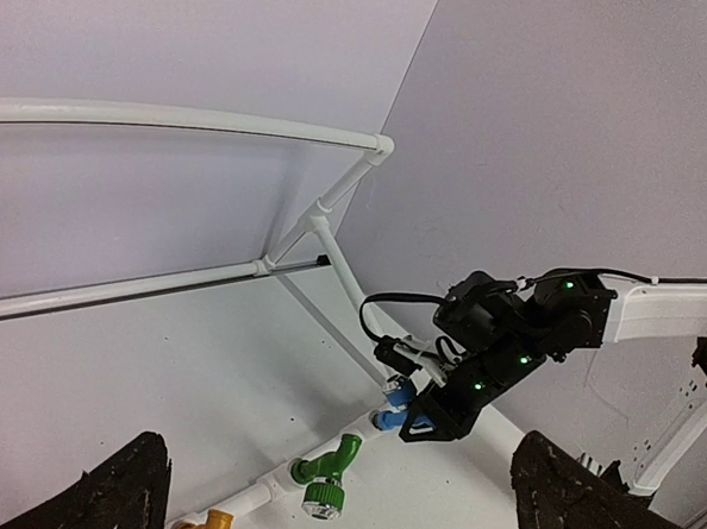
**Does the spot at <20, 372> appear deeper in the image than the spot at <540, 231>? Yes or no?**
No.

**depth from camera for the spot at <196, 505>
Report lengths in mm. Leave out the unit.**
373

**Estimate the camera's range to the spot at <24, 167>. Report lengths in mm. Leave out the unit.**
400

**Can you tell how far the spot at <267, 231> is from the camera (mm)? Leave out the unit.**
811

